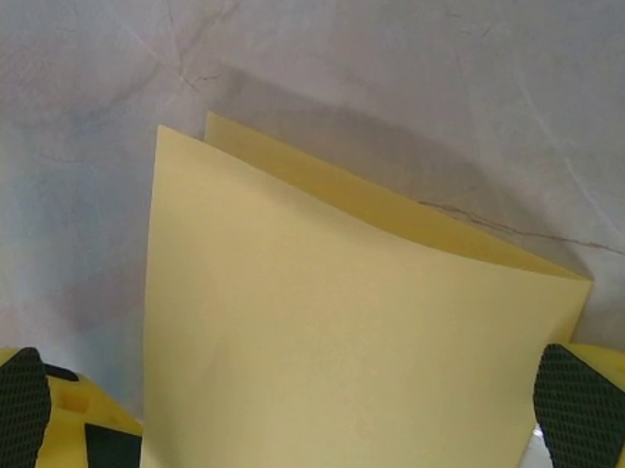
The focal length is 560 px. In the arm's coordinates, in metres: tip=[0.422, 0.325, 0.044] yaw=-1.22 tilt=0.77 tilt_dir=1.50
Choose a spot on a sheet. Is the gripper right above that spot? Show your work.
Sheet: pixel (331, 362)
Spot straight below the gripper: (376, 322)
Error right in the image ~ -0.011 m
Error up in the image ~ -0.012 m
Image right, in the arm's axes = (cos(yaw), sin(yaw)) = (cos(-1.22), sin(-1.22)) = (0.344, -0.939)
Image up, in the arm's axes = (-sin(yaw), cos(yaw)) = (0.939, 0.344)
Move = error right * image right + error up * image up = -0.011 * (0.344, -0.939) + (-0.012) * (0.939, 0.344) = (-0.015, 0.006) m
Target = tip + move = (0.422, 0.325) + (-0.015, 0.006) = (0.407, 0.331) m
Length of the move = sqrt((-0.015)**2 + 0.006**2) = 0.016 m
Lined up (within 0.02 m)? 0.016 < 0.02, so yes
